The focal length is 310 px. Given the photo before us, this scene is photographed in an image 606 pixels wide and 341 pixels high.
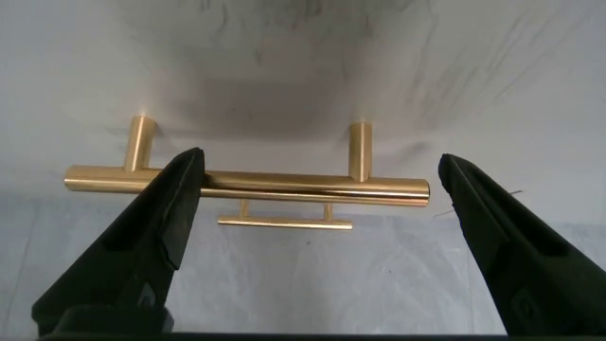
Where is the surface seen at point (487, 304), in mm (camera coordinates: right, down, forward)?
(307, 217, 504)

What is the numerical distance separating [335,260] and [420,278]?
144mm

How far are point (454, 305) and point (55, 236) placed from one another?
69.8 cm

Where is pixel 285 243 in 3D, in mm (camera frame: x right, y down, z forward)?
(-25, 122, 525)

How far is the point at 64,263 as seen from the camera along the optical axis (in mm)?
535

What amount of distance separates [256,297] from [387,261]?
0.23 m

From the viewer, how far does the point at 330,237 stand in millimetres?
524

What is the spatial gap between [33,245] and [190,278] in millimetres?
296

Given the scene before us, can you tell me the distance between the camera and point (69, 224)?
555 mm

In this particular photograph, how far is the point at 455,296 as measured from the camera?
50.7 centimetres

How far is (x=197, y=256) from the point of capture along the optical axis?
1.730ft

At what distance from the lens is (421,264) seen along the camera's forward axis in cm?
51.7

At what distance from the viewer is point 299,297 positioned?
0.51m

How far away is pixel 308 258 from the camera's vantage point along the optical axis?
519 millimetres

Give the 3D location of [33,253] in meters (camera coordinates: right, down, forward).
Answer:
(-0.470, 0.143, 0.545)

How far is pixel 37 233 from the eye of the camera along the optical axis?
0.55 meters

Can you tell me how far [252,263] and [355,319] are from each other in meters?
0.19

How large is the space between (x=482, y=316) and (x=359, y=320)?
0.662 feet
